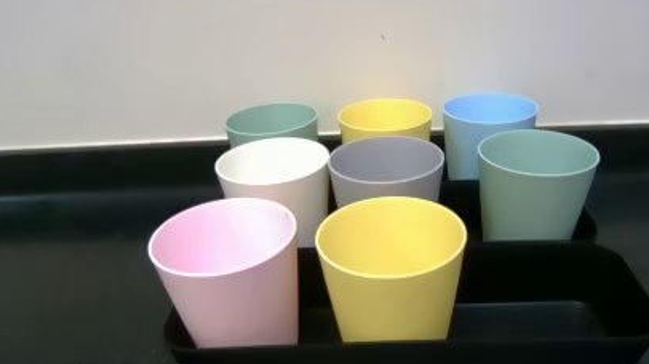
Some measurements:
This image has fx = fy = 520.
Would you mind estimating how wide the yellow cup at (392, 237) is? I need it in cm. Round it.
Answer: 6 centimeters
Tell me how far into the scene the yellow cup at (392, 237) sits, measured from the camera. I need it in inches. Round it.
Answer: 11 inches
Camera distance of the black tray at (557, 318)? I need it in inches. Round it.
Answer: 13 inches
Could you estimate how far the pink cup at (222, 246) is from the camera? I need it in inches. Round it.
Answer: 11 inches
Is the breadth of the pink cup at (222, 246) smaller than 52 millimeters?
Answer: No
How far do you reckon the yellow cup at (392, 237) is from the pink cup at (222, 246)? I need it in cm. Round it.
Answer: 9 centimeters
